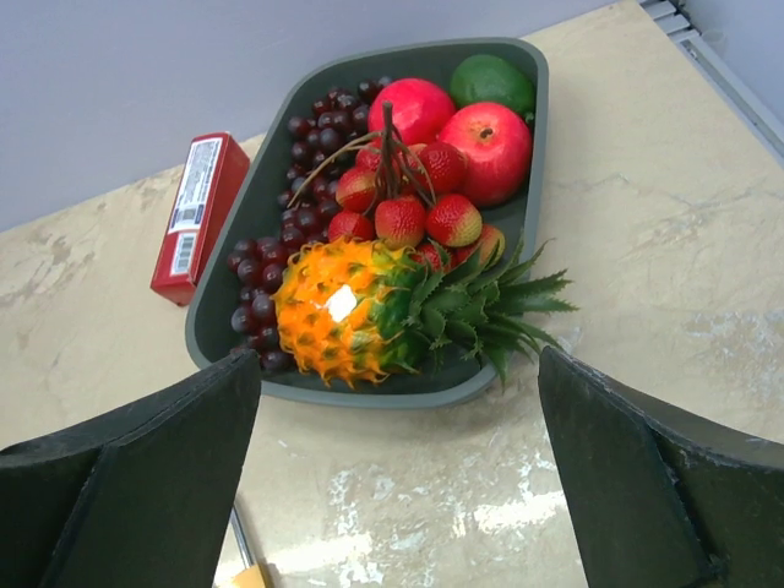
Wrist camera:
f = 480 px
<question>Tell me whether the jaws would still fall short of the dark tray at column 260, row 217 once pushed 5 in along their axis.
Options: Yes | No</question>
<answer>Yes</answer>
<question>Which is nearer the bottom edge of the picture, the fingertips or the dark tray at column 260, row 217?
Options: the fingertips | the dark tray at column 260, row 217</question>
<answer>the fingertips</answer>
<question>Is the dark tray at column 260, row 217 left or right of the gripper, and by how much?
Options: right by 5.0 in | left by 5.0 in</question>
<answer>left by 5.0 in</answer>
